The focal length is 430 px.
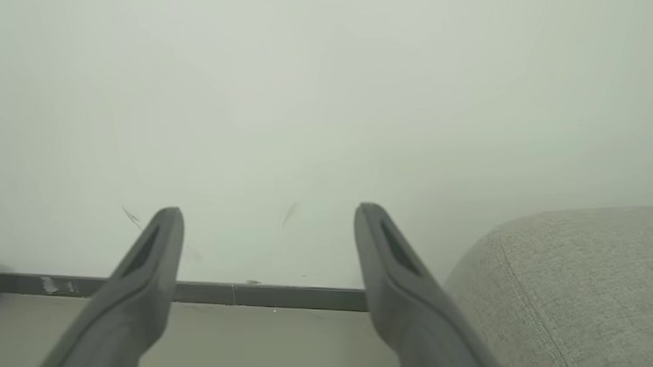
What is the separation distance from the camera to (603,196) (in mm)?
674

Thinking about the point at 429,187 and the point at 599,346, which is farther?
the point at 429,187

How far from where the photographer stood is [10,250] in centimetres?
72.7

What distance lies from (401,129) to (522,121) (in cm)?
15.1

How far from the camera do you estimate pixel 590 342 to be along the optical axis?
0.275 m

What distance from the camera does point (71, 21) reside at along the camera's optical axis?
569mm

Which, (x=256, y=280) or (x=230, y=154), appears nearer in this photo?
(x=230, y=154)

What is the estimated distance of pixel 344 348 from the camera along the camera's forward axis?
2.321 ft

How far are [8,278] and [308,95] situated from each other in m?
0.674

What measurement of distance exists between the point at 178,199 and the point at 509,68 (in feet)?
1.589

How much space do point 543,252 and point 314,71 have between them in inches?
14.29

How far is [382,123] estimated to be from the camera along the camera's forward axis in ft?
2.069

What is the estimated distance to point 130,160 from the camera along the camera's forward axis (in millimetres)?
654

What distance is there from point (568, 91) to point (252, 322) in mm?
566

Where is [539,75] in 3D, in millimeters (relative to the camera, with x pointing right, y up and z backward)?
(255, 128, -602)

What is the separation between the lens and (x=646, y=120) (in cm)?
62.3

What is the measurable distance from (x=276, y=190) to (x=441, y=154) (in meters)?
0.238

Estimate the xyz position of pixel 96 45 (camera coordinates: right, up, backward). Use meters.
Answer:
(-0.313, 0.193, -0.582)

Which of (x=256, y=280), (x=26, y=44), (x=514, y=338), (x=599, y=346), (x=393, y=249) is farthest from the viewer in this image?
(x=256, y=280)

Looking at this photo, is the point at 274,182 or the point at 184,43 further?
the point at 274,182

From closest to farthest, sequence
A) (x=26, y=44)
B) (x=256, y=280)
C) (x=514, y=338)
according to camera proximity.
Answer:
(x=514, y=338) < (x=26, y=44) < (x=256, y=280)

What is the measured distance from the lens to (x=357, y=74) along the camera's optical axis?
60.1 centimetres

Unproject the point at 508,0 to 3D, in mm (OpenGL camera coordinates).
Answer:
(203, 205, -563)
